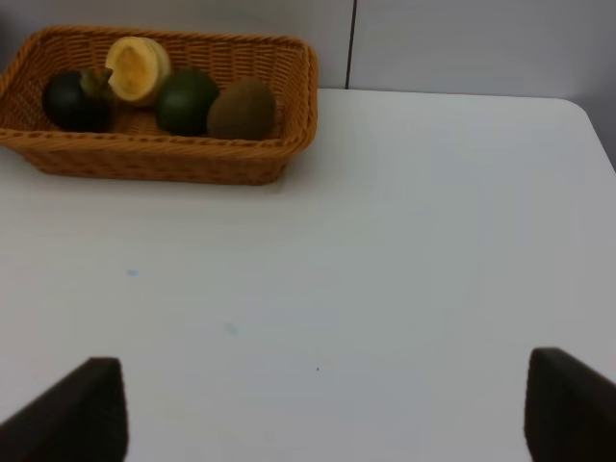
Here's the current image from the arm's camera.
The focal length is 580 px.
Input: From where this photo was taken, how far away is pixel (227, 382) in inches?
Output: 16.2 inches
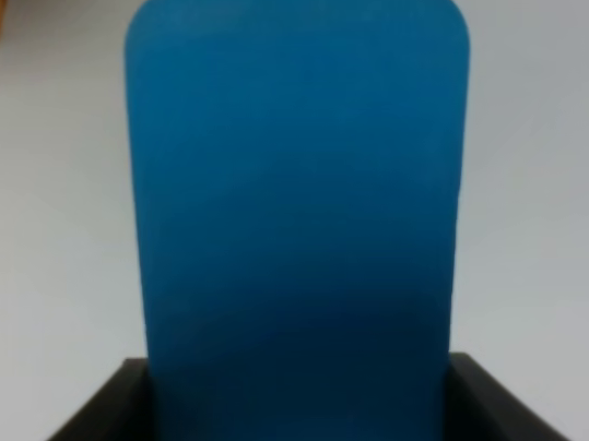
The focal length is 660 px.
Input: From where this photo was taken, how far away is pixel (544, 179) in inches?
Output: 10.3 inches
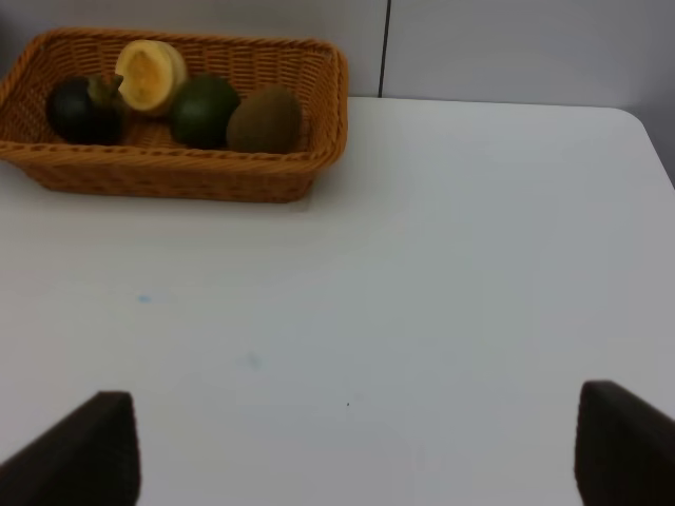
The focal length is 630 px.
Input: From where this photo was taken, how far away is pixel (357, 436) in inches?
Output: 15.9 inches
